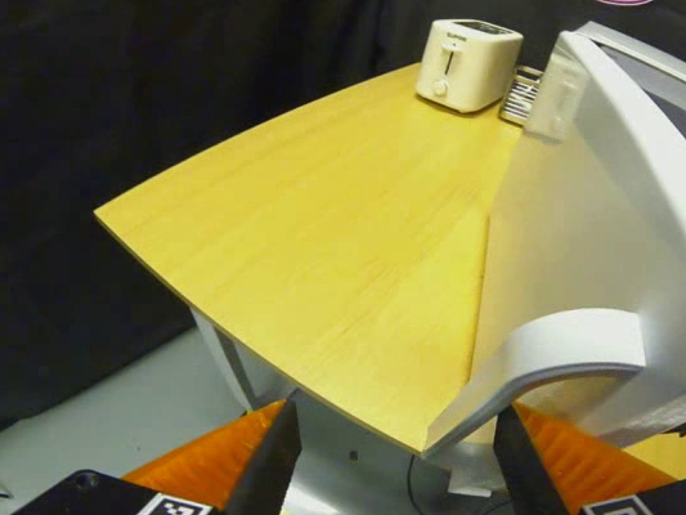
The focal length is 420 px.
point (197, 482) depth: 3.6 in
point (157, 272) depth: 13.4 in
point (579, 22) depth: 22.9 in
point (628, 429) depth: 3.5 in
point (515, 447) depth: 4.4 in
point (157, 448) depth: 34.6 in
3D distance between point (628, 429) and point (515, 447): 1.5 in
point (252, 14) depth (from camera): 22.6 in
